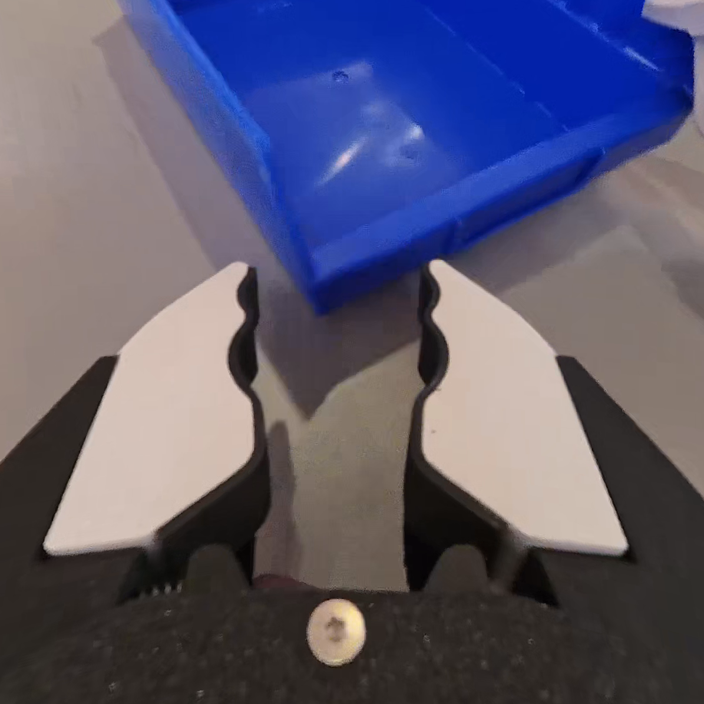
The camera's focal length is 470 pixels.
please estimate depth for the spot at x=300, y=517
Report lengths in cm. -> Close to 17.8 centimetres.
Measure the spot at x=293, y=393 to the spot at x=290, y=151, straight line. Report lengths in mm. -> Close to 138 millimetres.
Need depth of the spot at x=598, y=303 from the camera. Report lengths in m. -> 0.221 metres from the camera.
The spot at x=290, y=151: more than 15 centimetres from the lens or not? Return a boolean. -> true
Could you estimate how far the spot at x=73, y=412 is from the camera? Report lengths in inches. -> The depth is 3.2 inches.
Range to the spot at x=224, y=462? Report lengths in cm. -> Estimated at 7.3 centimetres.
